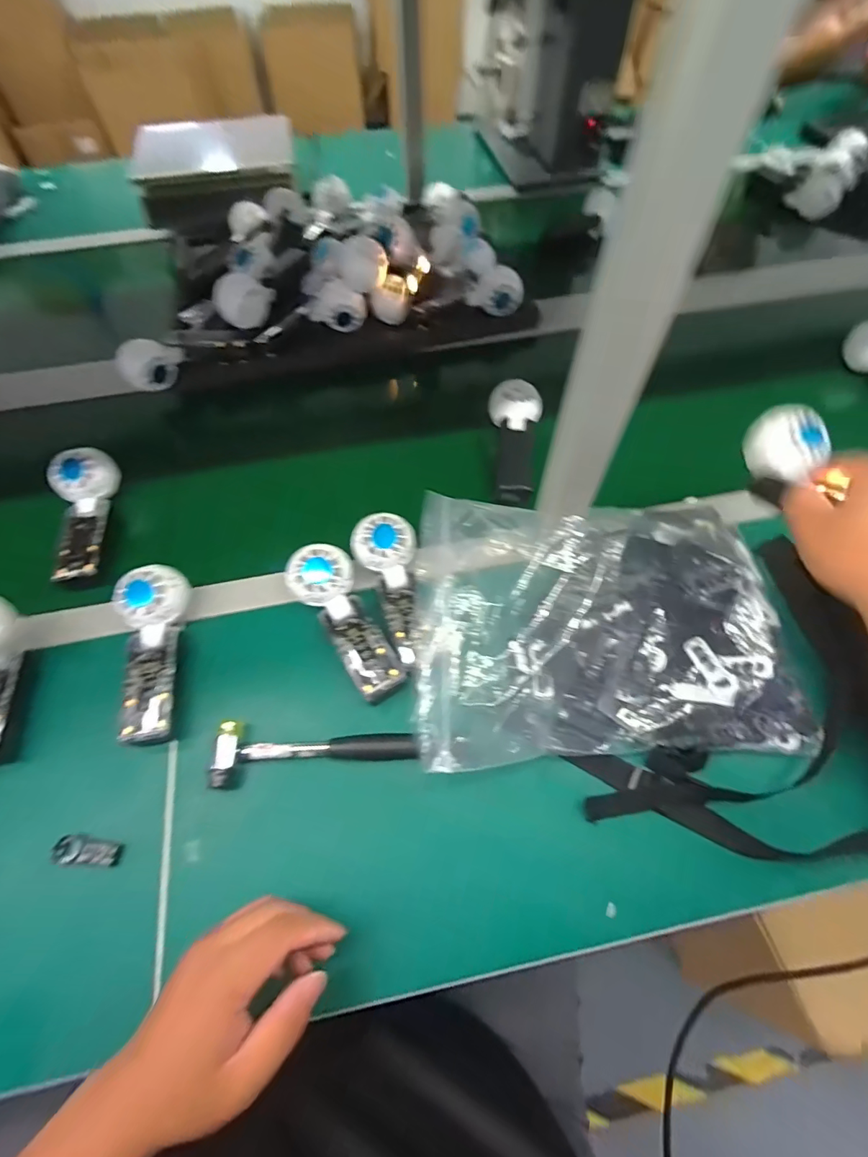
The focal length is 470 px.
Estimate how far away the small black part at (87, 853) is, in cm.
39.8
